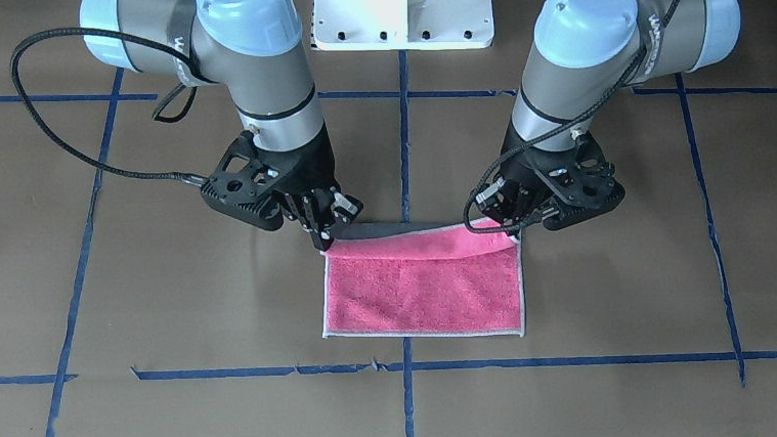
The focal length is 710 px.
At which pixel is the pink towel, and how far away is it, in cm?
(461, 280), 88.2 cm
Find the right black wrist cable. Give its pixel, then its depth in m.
(185, 54), 0.594 m
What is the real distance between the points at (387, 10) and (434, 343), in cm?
51.5
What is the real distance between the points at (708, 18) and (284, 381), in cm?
57.9
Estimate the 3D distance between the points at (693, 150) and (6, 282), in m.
0.898
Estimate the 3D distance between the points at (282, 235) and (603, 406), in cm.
44.8
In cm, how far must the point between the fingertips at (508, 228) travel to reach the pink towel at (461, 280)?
8.9
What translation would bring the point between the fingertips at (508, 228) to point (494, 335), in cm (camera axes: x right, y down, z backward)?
-1.6, 12.9, 0.2
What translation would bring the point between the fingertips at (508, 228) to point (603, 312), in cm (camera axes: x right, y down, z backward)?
12.0, 10.3, -2.2
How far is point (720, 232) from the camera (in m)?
0.927
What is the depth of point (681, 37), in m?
0.611
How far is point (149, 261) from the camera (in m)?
0.878
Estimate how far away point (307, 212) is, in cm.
76.7
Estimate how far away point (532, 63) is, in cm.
62.1
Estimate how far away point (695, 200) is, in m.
0.946
